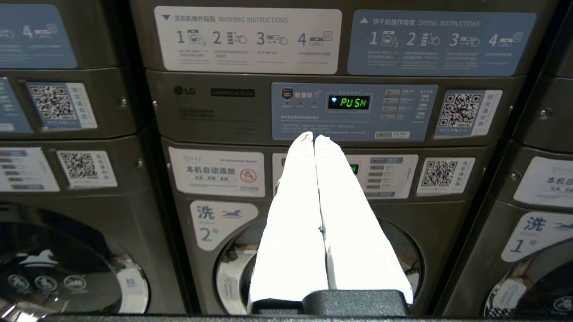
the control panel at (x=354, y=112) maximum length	28 cm
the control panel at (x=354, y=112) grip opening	10 cm
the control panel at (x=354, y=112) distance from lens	50 cm
